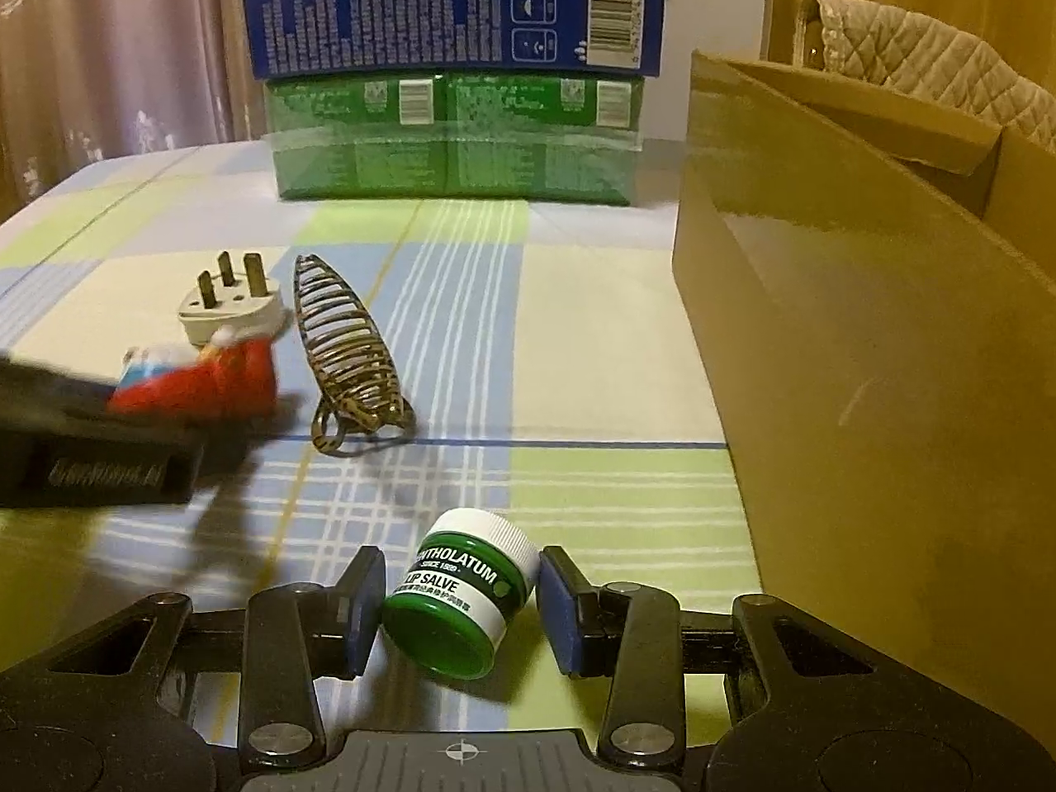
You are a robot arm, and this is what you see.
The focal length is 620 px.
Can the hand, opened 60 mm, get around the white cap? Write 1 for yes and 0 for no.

1

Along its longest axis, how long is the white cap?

38 mm

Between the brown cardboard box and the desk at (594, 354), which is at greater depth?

the desk

